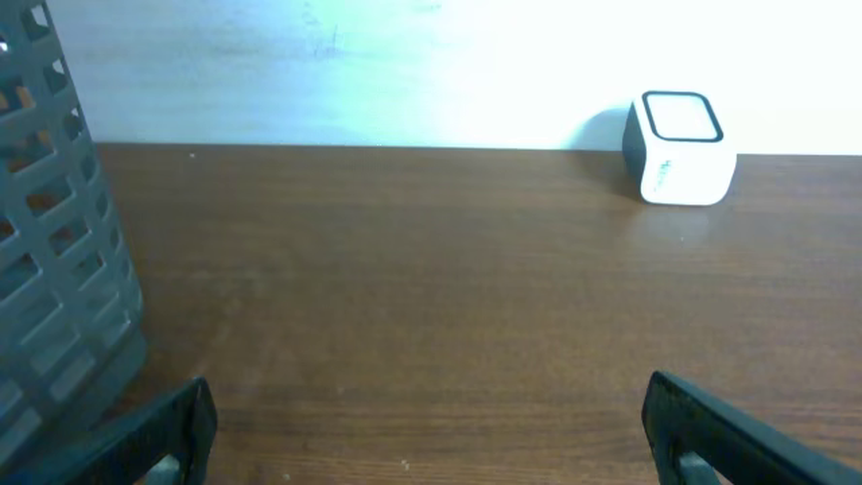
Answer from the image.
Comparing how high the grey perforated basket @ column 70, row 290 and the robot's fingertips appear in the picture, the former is higher.
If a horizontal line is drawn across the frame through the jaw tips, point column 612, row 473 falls below it.
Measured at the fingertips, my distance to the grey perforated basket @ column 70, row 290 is 23 centimetres.
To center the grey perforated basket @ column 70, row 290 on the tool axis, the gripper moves 19 centimetres left and 5 centimetres down.
